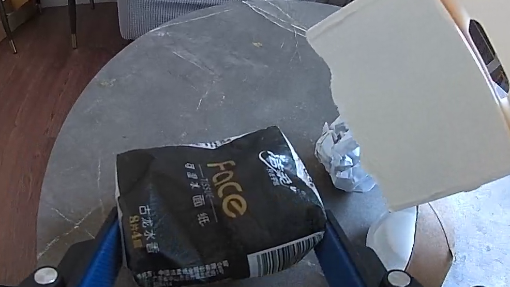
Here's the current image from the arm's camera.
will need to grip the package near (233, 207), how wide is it Approx. 6.9 cm
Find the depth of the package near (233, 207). Approx. 10.4 cm
